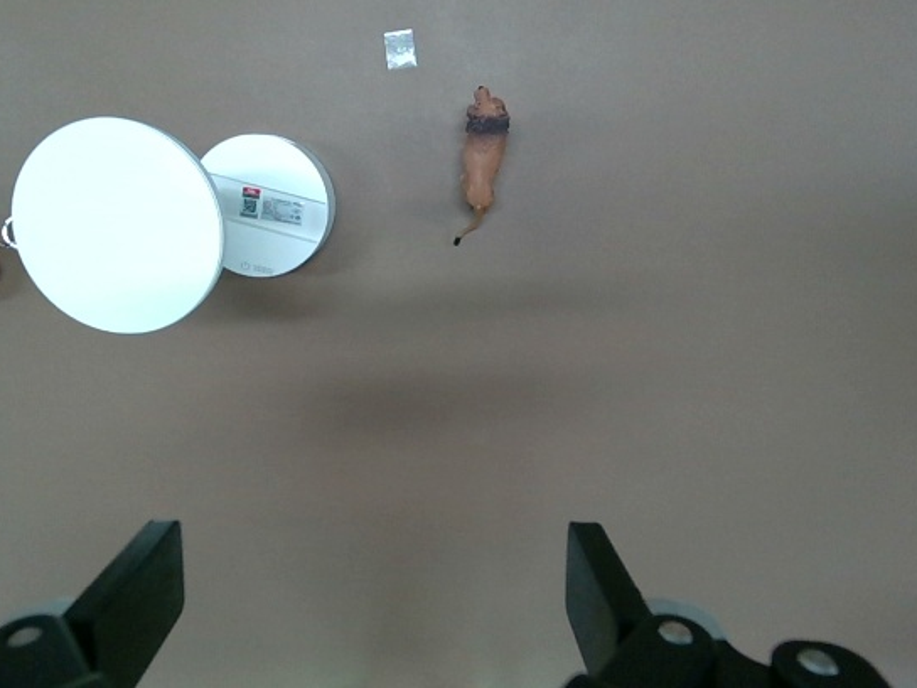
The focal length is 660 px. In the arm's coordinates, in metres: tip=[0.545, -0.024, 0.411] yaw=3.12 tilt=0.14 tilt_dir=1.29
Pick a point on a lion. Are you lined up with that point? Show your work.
Lion: at (482, 162)
Where the gripper would land: (423, 255)
Error right in the picture ≈ 0.049 m
Error up in the picture ≈ 0.080 m
Picture right, in the arm's axes = (cos(yaw), sin(yaw)) = (cos(3.12), sin(3.12)) = (-1.000, 0.022)
Picture up, in the arm's axes = (-sin(yaw), cos(yaw)) = (-0.022, -1.000)
Move = error right · picture right + error up · picture up = 0.049 · (-1.000, 0.022) + 0.080 · (-0.022, -1.000) = (-0.051, -0.079) m
Goal = tip + move = (0.545, -0.024) + (-0.051, -0.079) = (0.494, -0.103) m
Distance to move = √((-0.051)² + (-0.079)²) = 0.094 m
Lined up (within 0.02 m)? 0.094 ≥ 0.02, so no
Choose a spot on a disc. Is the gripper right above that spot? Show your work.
Disc: at (117, 225)
Where the gripper would land: (423, 255)
Error right in the picture ≈ -0.156 m
Error up in the picture ≈ 0.057 m
Picture right, in the arm's axes = (cos(yaw), sin(yaw)) = (cos(3.12), sin(3.12)) = (-1.000, 0.022)
Picture up, in the arm's axes = (-sin(yaw), cos(yaw)) = (-0.022, -1.000)
Move = error right · picture right + error up · picture up = -0.156 · (-1.000, 0.022) + 0.057 · (-0.022, -1.000) = (0.155, -0.060) m
Goal = tip + move = (0.545, -0.024) + (0.155, -0.060) = (0.700, -0.084) m
Distance to move = √(0.155² + (-0.060)²) = 0.166 m
Lined up (within 0.02 m)? 0.166 ≥ 0.02, so no
